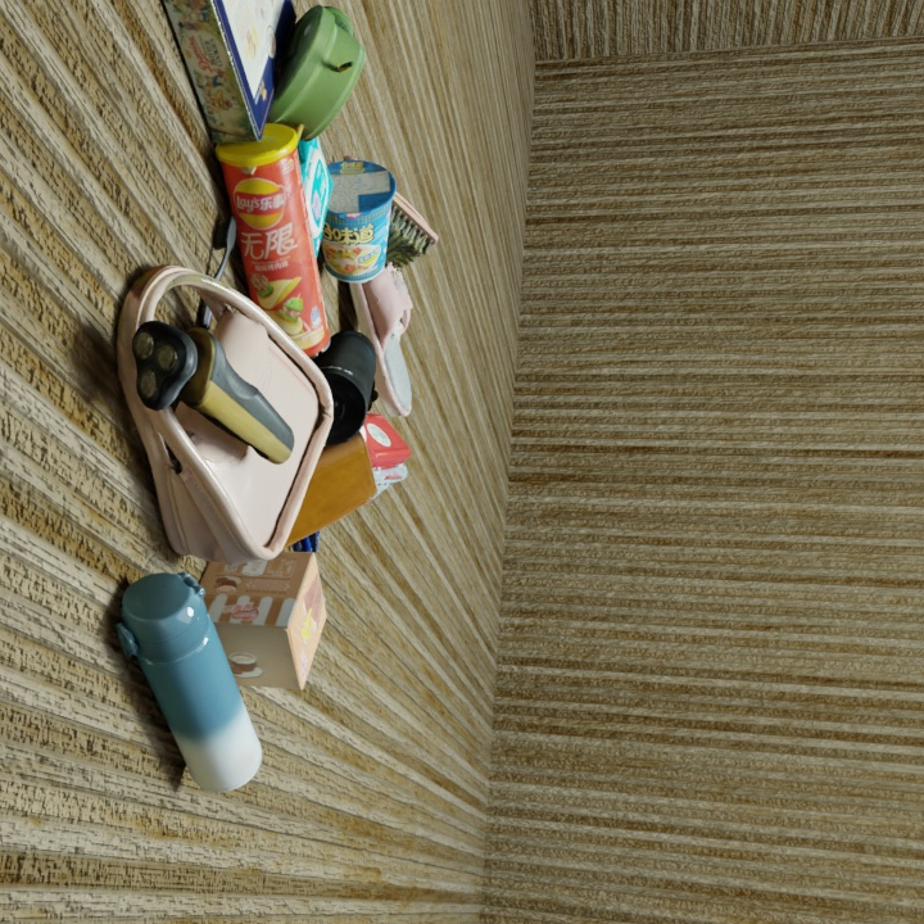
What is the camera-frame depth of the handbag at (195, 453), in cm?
92.6
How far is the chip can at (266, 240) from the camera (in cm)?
107.9
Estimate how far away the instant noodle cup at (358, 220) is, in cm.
132.1
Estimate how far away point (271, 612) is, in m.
0.978
